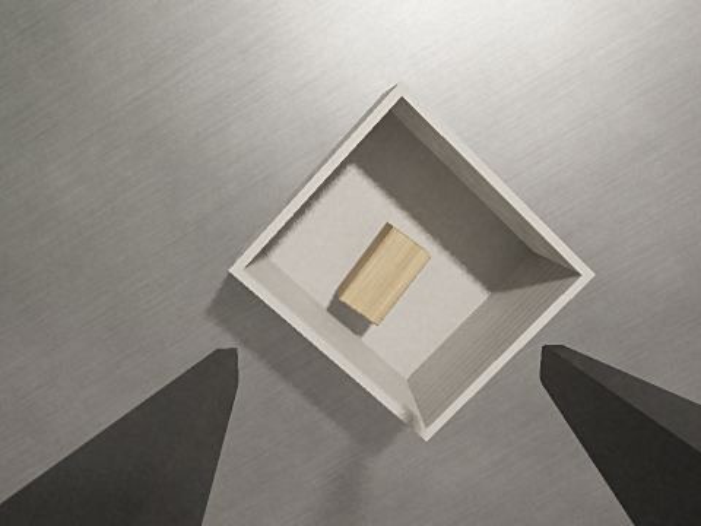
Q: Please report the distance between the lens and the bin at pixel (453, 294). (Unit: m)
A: around 0.261m
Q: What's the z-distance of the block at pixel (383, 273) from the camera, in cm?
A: around 23.7cm
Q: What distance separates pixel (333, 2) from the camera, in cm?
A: around 23.6cm
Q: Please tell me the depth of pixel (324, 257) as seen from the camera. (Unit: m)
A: around 0.254m
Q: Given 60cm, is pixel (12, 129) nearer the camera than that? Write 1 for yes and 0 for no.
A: 1
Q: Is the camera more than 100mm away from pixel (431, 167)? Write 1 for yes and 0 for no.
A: 1
